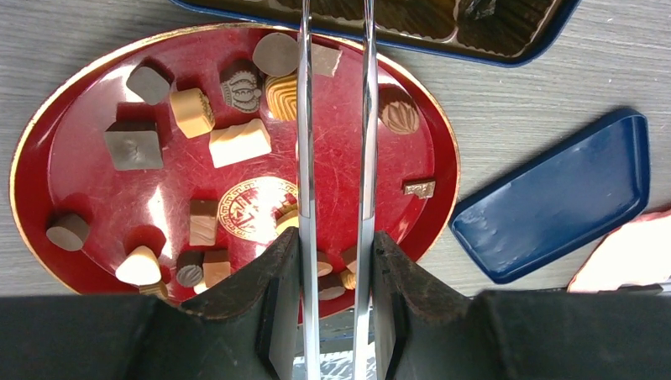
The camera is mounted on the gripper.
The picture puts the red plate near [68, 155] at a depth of 22.3 cm.
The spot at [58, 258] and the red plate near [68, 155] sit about 8.4 cm from each other.
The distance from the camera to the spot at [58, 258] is 25.6 cm.
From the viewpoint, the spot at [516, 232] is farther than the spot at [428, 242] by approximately 6.2 cm.
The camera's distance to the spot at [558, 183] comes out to 34.5 cm.
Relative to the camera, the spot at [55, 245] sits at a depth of 25.3 cm.
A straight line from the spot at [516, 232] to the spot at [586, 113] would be 14.6 cm long.
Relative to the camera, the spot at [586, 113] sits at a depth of 29.2 cm.
